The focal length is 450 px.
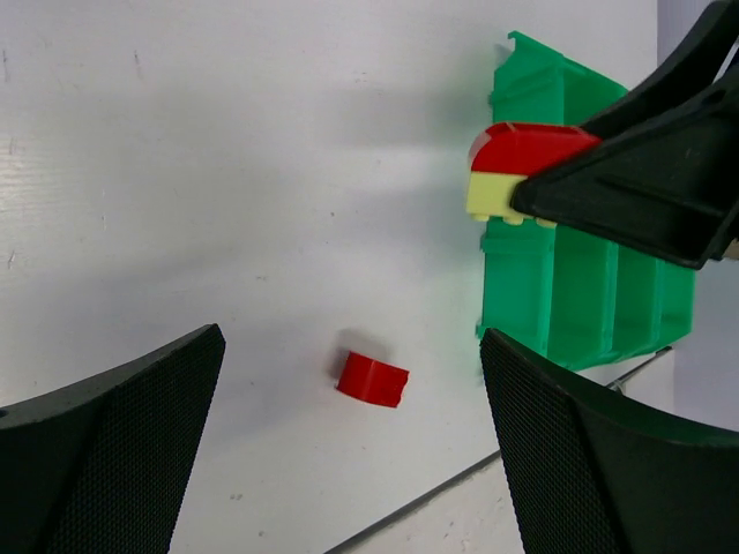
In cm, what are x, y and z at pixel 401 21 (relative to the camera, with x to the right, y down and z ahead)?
(2.8, -22.1, 38.2)

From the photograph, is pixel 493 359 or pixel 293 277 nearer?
pixel 493 359

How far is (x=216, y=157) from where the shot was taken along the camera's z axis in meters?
0.299

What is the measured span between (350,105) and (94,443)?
0.326 m

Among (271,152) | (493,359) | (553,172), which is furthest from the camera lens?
(271,152)

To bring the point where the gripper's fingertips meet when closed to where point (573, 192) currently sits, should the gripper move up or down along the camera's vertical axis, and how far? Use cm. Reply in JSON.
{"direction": "up", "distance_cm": 5.5}

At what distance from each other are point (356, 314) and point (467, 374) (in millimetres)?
158

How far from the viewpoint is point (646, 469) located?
0.060 metres

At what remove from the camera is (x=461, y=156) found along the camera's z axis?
17.18 inches

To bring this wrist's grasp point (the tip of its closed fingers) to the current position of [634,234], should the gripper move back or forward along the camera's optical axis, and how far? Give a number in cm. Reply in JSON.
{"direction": "forward", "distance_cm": 4.0}

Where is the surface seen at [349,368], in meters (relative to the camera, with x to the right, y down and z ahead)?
(-0.014, 0.067, 0.341)

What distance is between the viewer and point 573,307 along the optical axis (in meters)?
0.494

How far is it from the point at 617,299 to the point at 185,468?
0.579 meters

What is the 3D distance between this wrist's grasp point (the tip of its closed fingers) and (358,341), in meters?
0.233

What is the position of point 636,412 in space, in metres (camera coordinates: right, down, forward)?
(0.048, 0.024, 0.080)

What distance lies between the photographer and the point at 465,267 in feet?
1.484

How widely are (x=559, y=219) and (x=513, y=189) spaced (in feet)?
0.078

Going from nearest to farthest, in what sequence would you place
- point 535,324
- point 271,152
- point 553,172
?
point 553,172 → point 271,152 → point 535,324

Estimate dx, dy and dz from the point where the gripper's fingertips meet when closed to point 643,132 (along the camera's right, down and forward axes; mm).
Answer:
(113, -75, 25)

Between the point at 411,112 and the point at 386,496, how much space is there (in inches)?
13.63

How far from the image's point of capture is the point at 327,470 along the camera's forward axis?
1.215 feet

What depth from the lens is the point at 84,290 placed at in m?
0.260

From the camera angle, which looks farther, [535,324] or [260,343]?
[535,324]

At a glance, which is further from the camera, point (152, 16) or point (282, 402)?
point (282, 402)

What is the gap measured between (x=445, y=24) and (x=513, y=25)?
10.4 cm

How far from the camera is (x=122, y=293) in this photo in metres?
0.272

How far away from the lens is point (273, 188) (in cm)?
32.5
